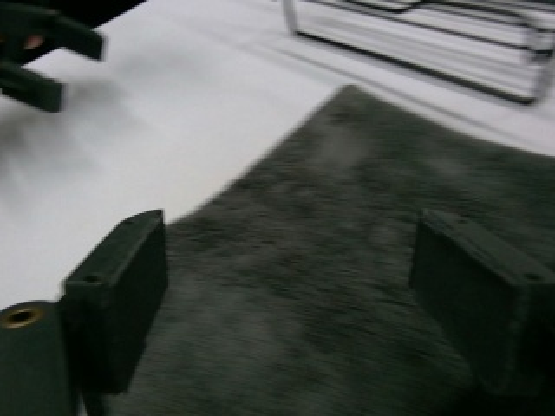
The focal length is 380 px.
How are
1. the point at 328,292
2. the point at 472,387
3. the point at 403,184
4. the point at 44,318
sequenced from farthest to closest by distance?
the point at 403,184
the point at 328,292
the point at 472,387
the point at 44,318

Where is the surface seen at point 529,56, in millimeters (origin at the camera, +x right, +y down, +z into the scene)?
(157, -95, 242)

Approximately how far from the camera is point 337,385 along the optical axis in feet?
0.405

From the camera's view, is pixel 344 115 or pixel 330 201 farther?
pixel 344 115

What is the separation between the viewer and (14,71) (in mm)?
230

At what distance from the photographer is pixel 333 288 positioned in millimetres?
145

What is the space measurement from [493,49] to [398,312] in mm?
211

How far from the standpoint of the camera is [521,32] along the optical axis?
261 millimetres

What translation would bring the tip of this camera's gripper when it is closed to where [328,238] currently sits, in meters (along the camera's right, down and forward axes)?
(0.019, 0.006, 0.048)

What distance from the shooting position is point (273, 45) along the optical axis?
1.060ft

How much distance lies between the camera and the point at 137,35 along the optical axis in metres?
0.408

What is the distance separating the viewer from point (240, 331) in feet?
0.461

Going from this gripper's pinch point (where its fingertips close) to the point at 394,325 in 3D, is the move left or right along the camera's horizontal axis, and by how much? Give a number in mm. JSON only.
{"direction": "right", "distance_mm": 38}

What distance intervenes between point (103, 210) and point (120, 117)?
10.5 cm

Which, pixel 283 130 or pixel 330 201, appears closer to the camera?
pixel 330 201

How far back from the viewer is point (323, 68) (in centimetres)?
28.4

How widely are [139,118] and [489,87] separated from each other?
0.806ft

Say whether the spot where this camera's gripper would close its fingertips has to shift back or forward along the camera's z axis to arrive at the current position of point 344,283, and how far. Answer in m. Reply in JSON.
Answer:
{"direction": "forward", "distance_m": 0.033}

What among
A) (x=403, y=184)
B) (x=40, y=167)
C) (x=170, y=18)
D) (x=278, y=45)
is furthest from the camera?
(x=170, y=18)

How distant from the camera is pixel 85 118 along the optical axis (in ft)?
1.029

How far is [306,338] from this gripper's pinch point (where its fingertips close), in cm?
4.6

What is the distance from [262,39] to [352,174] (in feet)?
0.699

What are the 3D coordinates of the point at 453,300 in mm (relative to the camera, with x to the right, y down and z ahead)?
(37, 20, 82)

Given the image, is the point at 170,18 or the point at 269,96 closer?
the point at 269,96

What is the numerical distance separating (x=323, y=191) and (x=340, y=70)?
140 mm

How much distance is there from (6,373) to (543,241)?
6.04 inches

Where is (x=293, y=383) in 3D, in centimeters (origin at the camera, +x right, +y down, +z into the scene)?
(0.5, 5.9, 12.6)
